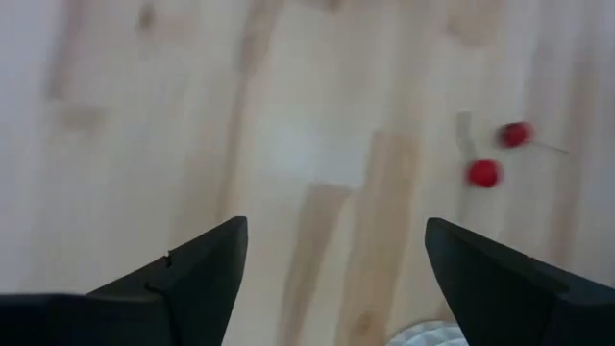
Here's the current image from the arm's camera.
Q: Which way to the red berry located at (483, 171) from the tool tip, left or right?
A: Right.
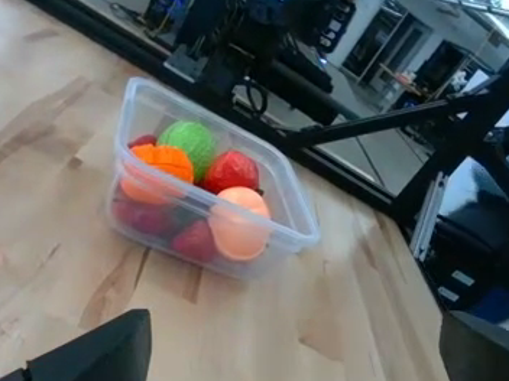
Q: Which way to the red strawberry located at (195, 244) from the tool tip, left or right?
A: Left.
